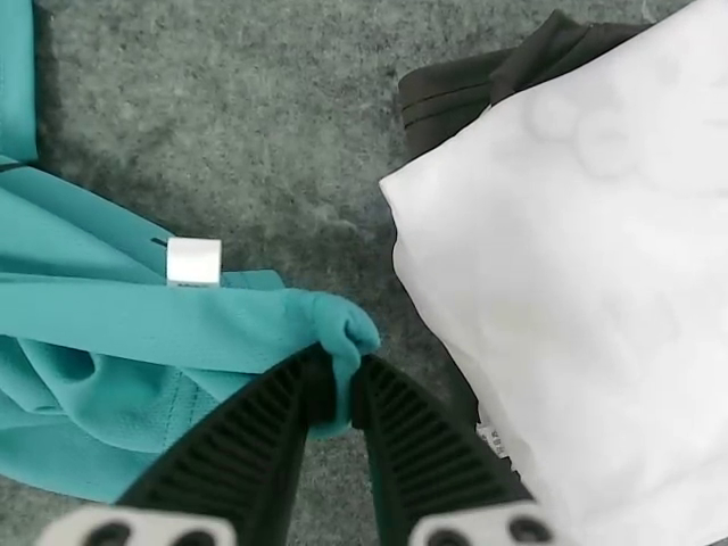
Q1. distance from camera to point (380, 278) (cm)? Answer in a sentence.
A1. The camera sees point (380, 278) at a depth of 19.8 cm.

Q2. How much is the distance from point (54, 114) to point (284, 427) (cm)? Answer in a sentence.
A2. A string stretched from point (54, 114) to point (284, 427) would measure 15.6 cm.

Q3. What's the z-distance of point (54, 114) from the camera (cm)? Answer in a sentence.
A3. Point (54, 114) sits 18.9 cm from the camera.

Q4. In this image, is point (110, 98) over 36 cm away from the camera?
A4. nope

